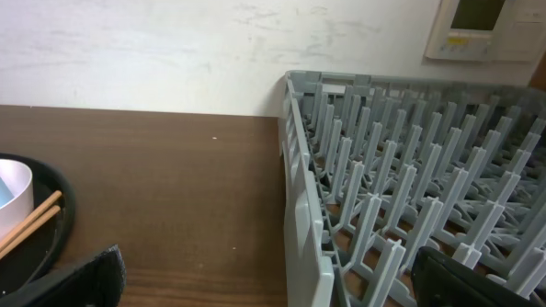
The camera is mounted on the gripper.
[request] What's the range from the camera to pixel x=284, y=28? Tell me briefly.
[reply] Maybe 541 mm.
[request] Where along the depth axis is pixel x=155, y=298, counting from the camera? Tell me briefly.
[reply] 261 mm, roughly.
[request] Please estimate how far pixel x=284, y=28 lies from pixel x=155, y=298. Tell me briefly.
[reply] Estimated: 469 mm.
[request] So how far away from us is pixel x=313, y=80 in this picture? Tell me briefly.
[reply] Estimated at 580 mm.
[request] What's the depth of pixel x=253, y=214 in this frame? Tell me briefly.
[reply] I'd say 365 mm.
[request] Calculate the distance from pixel x=313, y=80 to pixel x=253, y=214. Tell me briefly.
[reply] The distance is about 322 mm.
